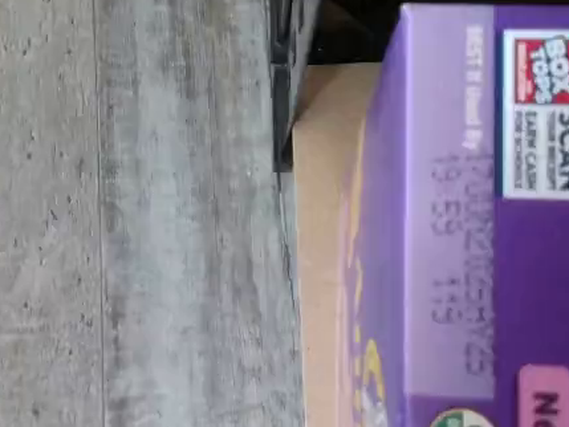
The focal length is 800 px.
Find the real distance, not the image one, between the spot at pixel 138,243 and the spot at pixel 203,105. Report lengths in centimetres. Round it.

7 cm

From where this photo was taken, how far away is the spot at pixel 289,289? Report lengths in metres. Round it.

0.38 m

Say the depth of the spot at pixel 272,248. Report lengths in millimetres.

386 mm

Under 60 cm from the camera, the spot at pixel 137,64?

Yes

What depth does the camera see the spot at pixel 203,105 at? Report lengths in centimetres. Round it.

39 cm

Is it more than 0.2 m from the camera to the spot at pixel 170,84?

Yes

